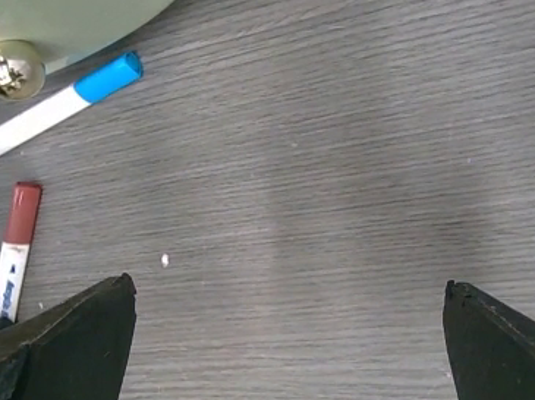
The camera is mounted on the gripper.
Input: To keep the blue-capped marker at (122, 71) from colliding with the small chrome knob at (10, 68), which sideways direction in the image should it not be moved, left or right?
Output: left
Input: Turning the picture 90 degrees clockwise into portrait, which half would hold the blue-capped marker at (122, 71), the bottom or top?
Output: top
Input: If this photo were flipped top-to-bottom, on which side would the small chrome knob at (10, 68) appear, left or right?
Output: left
